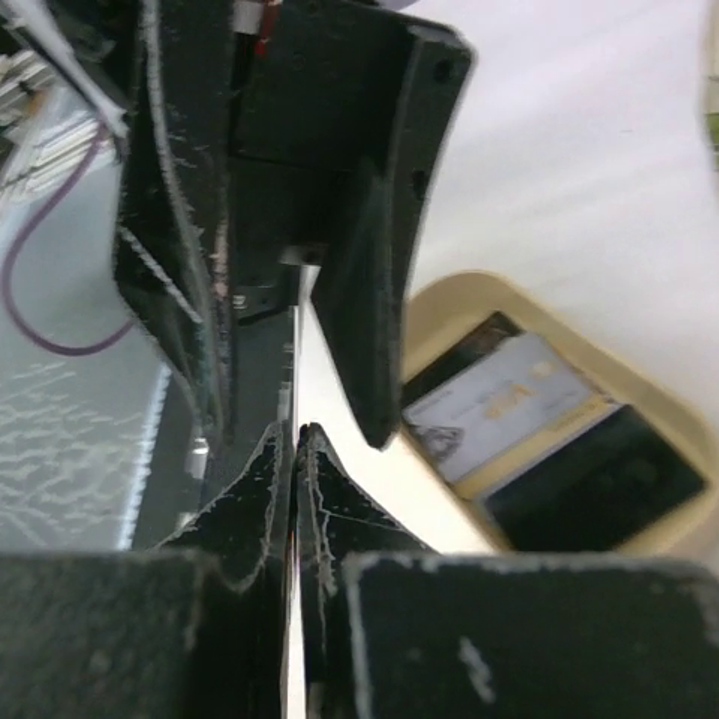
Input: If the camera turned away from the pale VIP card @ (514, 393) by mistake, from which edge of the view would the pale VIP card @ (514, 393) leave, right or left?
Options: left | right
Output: right
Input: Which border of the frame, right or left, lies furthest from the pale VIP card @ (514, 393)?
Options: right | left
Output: left
